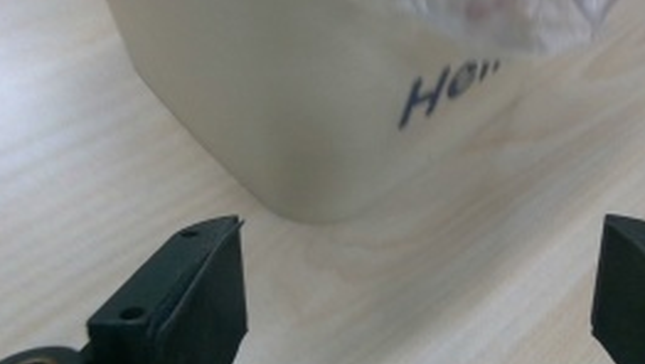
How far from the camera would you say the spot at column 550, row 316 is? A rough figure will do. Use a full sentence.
The estimated depth of the spot at column 550, row 316 from the camera is 18 cm.
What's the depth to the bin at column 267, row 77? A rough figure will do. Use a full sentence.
The camera is separated from the bin at column 267, row 77 by 15 cm.
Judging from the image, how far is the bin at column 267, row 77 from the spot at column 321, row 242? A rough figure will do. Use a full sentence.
Measured in 3D, the distance from the bin at column 267, row 77 to the spot at column 321, row 242 is 7 cm.
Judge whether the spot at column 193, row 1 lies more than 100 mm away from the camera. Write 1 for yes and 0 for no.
1
